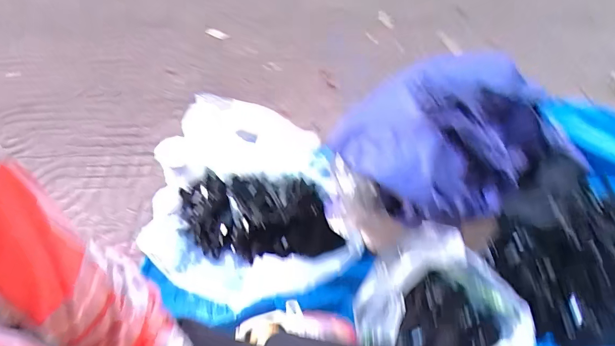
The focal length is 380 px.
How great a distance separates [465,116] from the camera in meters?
0.61

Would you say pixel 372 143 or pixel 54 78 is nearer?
pixel 372 143

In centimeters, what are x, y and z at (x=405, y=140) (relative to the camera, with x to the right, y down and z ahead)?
(16.2, -5.4, 63.4)

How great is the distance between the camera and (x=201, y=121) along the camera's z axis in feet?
3.86

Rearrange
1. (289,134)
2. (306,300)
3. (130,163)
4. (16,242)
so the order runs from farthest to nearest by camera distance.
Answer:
(130,163), (289,134), (306,300), (16,242)

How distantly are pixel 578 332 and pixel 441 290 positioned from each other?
0.35 metres

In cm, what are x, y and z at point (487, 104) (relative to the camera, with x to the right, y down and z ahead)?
(29.8, -11.4, 63.6)

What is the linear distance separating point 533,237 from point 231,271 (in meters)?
0.69

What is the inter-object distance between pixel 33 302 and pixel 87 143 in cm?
122.1

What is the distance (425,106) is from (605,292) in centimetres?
61.8

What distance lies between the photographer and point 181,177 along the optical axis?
3.376 ft

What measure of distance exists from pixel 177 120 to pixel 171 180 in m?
0.21

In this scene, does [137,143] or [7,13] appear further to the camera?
[7,13]

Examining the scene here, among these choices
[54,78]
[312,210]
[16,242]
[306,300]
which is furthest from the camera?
[54,78]

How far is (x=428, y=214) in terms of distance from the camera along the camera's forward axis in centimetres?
62.9

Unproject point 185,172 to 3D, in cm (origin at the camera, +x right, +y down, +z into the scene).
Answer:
(-32.8, -0.2, 103.1)

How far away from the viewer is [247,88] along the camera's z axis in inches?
59.15

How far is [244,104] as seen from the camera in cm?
112.8

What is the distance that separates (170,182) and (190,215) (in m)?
0.15

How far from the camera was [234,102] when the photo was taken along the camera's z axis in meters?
1.15

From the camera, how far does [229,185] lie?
3.062ft

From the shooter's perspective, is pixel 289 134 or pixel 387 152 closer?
pixel 387 152

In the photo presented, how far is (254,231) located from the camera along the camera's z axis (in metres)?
0.87
